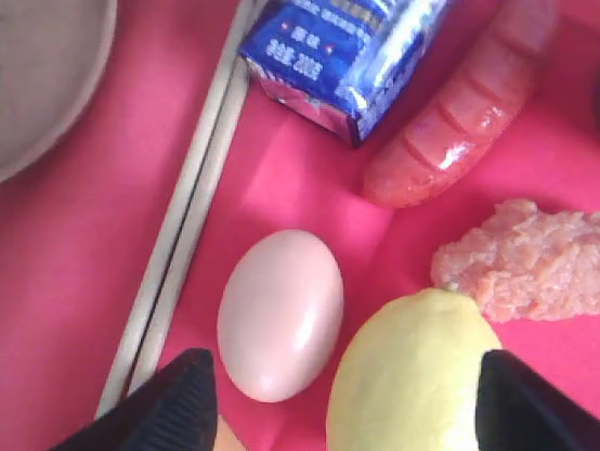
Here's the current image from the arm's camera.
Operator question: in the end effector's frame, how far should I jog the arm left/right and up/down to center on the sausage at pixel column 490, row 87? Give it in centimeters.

Move the gripper 4.8 centimeters to the right and 5.8 centimeters up.

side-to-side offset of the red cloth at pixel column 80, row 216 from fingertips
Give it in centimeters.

Maybe 10.4 centimeters to the left.

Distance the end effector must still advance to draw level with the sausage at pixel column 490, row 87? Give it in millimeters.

Around 85 millimeters forward.

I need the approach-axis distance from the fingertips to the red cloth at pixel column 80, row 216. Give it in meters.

Still 0.101 meters.

